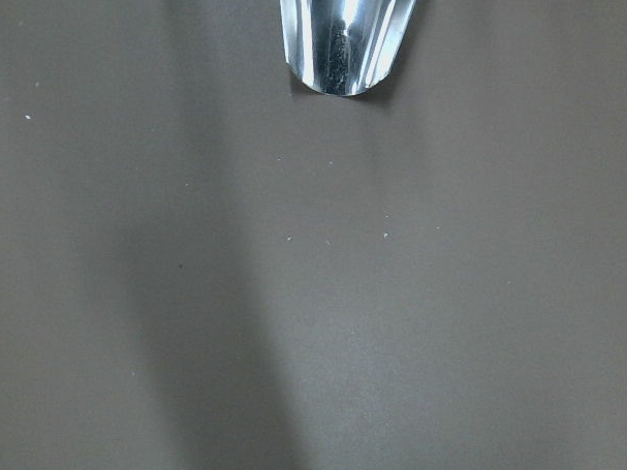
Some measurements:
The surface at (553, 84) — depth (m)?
0.322

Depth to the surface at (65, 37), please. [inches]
12.8

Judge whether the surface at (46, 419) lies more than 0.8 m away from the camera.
No.

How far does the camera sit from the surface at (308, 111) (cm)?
32.6

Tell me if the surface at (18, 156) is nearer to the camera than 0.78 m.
Yes.

